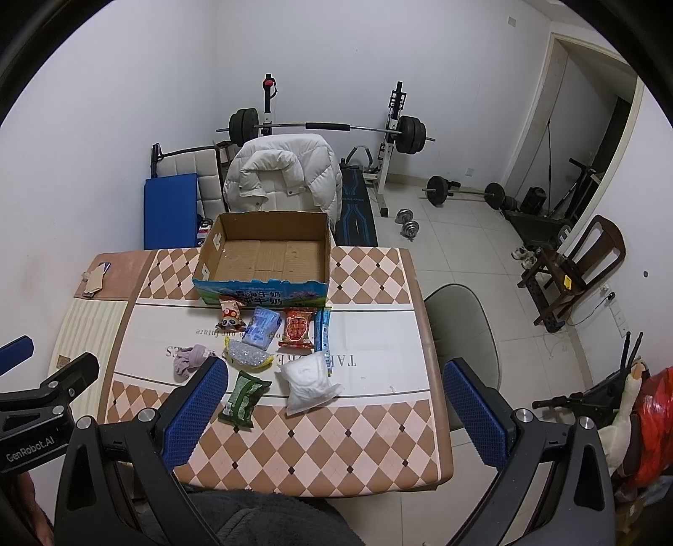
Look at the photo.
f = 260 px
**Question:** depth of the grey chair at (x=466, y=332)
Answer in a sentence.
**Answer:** It's 550 millimeters away.

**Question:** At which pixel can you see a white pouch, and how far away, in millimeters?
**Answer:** (x=308, y=379), 487 millimeters

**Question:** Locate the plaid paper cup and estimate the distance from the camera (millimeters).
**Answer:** No plaid paper cup in view, so I can't say.

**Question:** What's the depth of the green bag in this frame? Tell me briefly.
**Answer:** Maybe 462 millimeters.

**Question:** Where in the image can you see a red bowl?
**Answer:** This photo doesn't show any red bowl.

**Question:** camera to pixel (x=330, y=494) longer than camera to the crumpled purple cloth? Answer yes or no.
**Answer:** No.

